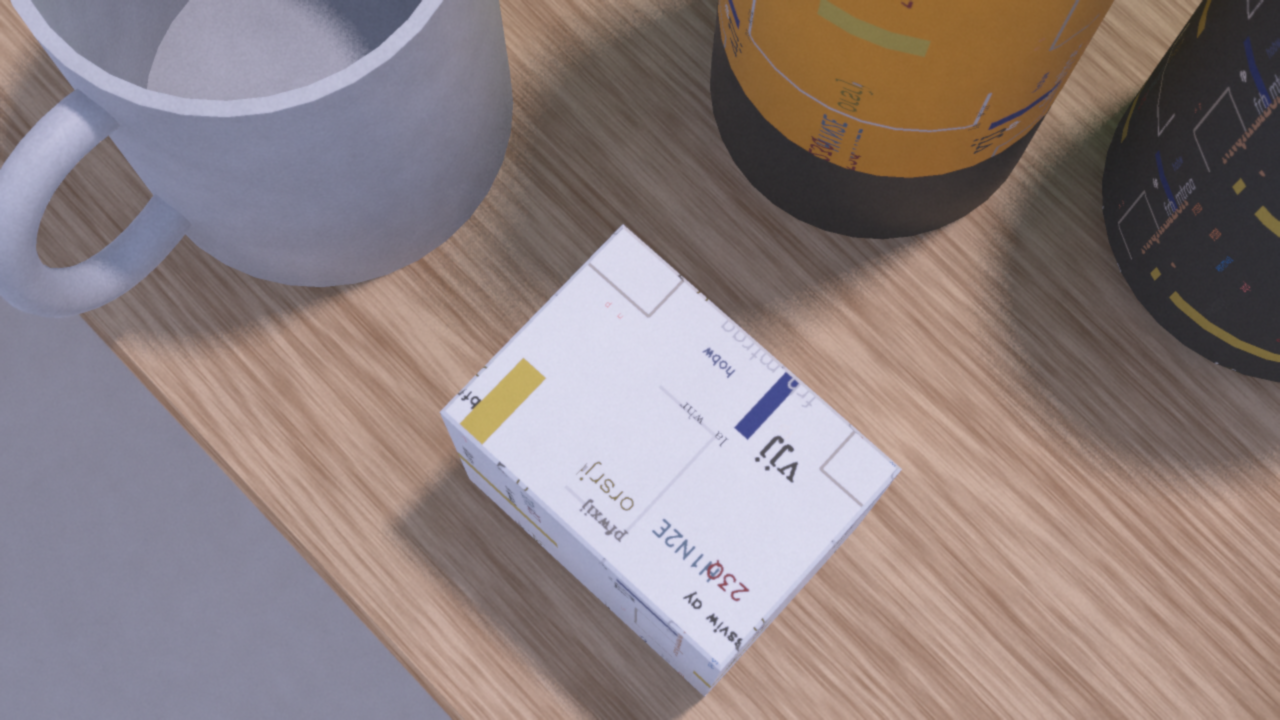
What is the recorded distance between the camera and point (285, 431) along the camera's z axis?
0.392 metres

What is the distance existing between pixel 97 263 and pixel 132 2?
0.062 meters

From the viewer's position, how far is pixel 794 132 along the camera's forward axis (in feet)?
1.190

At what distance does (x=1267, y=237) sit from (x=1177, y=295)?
4.7 cm

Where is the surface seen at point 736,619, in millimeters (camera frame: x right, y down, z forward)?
(17, 46, 316)

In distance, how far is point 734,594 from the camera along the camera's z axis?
317 millimetres

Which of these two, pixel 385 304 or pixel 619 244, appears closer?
pixel 619 244

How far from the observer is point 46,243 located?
15.85 inches

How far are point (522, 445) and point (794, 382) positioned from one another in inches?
2.01

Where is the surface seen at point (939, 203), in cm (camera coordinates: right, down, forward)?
(6.5, -3.4, 38.6)

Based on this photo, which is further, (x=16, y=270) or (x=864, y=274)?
(x=864, y=274)

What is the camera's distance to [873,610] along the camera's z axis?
38.3 centimetres

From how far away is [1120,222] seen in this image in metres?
0.388

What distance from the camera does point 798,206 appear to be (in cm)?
39.8

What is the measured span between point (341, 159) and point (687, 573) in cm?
10.0

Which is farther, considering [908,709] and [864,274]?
[864,274]

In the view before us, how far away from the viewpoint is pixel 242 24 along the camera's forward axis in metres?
0.412

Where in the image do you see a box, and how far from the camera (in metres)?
(665, 458), 0.324 metres
